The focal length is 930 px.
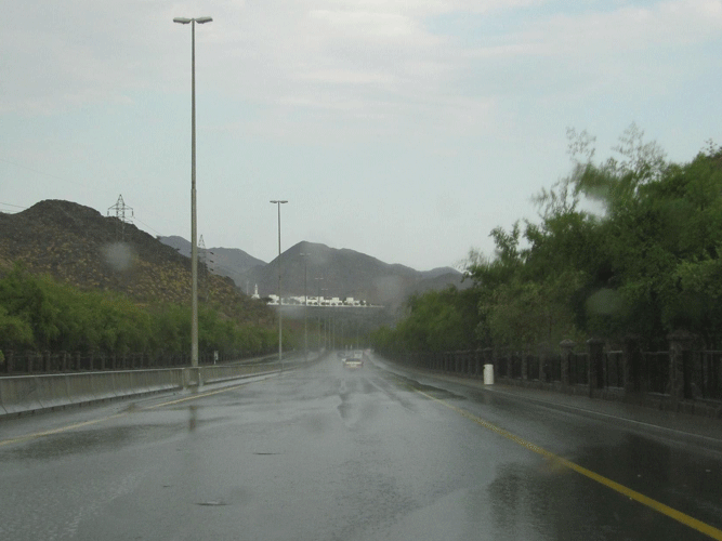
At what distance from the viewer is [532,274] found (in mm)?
53938

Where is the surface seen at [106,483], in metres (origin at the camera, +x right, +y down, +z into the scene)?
(-2.83, 2.36, 10.39)

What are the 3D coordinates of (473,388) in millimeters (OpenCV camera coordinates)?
(5160, 5432, 42749)

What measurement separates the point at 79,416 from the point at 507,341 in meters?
38.6

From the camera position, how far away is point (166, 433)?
16569 millimetres

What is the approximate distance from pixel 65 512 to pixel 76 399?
55.2 ft

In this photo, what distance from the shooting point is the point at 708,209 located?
26141mm

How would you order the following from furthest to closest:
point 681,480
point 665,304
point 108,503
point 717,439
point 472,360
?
point 472,360
point 665,304
point 717,439
point 681,480
point 108,503

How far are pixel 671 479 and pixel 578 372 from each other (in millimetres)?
22487

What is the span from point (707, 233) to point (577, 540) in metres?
20.2

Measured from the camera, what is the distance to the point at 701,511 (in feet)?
29.3

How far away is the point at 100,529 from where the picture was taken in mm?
7831

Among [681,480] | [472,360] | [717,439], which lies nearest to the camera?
[681,480]

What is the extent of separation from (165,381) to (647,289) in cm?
1928

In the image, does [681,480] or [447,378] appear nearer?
[681,480]

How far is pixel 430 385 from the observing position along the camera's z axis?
46229 mm

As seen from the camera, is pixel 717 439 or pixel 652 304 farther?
pixel 652 304

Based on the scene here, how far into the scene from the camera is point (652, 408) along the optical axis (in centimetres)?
2336

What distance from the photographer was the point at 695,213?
25.8m

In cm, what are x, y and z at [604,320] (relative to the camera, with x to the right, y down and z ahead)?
(737, 152, 2822)

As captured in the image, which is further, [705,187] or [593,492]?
[705,187]

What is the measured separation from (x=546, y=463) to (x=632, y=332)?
15824 mm

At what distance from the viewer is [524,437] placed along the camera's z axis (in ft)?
53.5
